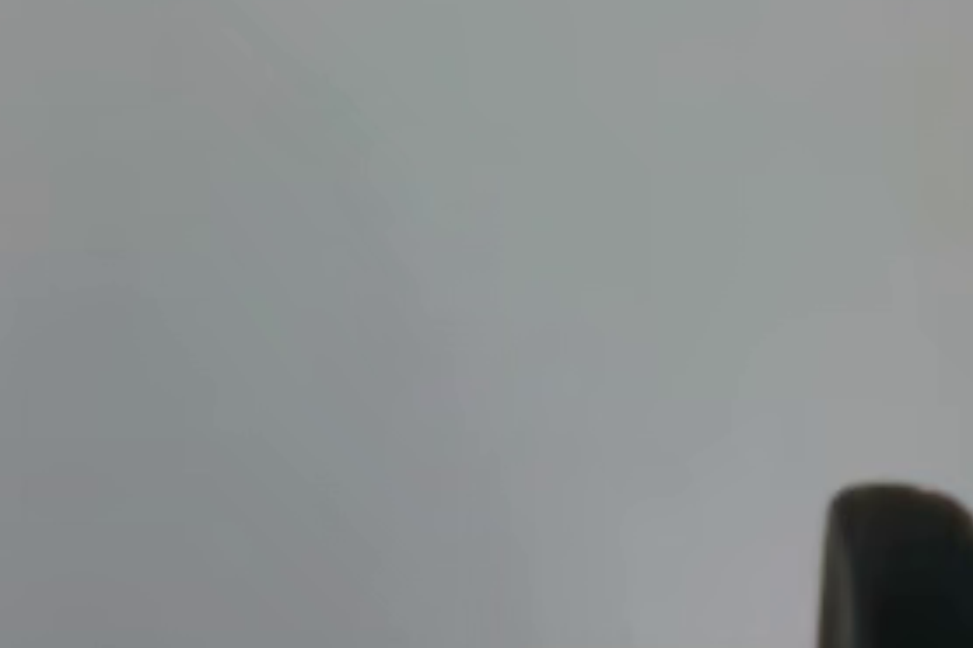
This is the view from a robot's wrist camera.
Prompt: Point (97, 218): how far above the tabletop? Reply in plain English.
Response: Point (97, 218) is 0 mm above the tabletop.

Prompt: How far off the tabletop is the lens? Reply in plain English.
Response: The camera is 455 mm above the tabletop.

